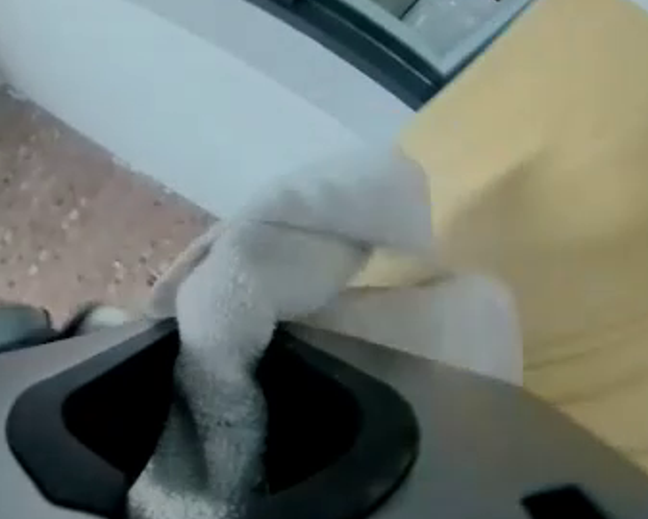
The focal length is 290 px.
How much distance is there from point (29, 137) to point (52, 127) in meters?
0.16

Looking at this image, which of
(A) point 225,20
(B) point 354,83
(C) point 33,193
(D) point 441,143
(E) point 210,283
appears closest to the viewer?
(E) point 210,283

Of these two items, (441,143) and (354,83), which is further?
(354,83)

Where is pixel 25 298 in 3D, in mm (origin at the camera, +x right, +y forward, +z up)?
(-1404, 976, -313)

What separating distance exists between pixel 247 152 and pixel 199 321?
0.93 metres

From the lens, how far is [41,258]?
3.371 ft

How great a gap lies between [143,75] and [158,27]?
0.764 feet

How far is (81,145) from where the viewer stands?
115.1cm

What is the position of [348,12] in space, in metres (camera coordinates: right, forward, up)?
(0.143, 0.752, 0.766)

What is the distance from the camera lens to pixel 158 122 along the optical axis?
2.870 ft

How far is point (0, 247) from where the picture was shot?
0.90 m

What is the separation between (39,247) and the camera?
1.02 metres

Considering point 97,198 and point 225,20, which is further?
point 97,198

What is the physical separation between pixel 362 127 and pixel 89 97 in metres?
1.14

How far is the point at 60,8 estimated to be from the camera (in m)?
0.41

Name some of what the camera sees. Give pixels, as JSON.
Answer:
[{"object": "cloth", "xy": [304, 241]}]

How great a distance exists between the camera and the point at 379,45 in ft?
2.57

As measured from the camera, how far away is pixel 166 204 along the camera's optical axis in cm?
142.0
